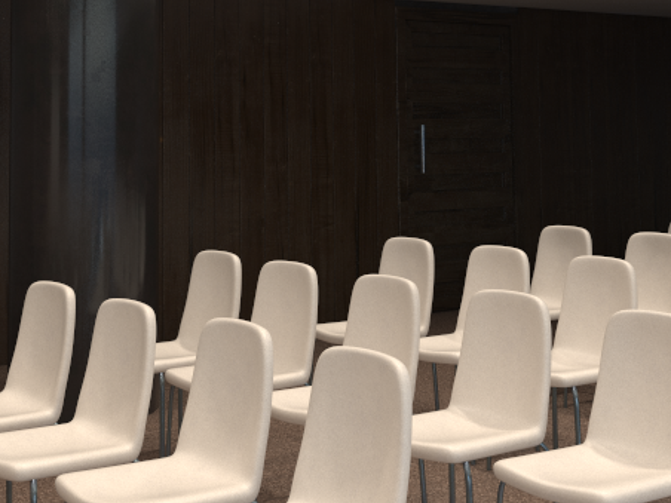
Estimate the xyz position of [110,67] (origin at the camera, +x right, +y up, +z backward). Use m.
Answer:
(-1.14, 0.92, -6.53)

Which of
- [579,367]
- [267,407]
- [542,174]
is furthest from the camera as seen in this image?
[542,174]

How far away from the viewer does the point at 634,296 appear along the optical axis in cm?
578

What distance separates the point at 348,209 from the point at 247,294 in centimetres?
109

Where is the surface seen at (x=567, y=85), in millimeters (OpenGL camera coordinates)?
(2010, 1439, -11399)

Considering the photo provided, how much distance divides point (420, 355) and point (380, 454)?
268 centimetres

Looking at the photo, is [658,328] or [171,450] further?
[171,450]

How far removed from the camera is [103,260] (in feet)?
21.7

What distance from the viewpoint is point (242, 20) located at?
30.1 feet

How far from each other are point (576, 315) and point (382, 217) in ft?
13.7

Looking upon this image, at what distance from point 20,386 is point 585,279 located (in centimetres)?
254

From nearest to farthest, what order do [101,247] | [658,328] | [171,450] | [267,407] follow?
[267,407], [658,328], [171,450], [101,247]

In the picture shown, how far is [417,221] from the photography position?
34.2 ft

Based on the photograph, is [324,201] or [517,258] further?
[324,201]

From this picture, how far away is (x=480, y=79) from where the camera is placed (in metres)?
10.8

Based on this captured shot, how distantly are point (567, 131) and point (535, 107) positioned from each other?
1.48 ft

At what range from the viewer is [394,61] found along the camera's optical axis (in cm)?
1011

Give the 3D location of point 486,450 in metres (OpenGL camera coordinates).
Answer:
(0.47, -0.61, -4.38)

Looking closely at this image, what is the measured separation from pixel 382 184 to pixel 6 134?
3167mm

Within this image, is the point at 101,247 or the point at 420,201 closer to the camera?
the point at 101,247

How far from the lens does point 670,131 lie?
12.3 m

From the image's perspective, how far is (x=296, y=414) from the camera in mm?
4835

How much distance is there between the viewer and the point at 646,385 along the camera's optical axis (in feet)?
14.1
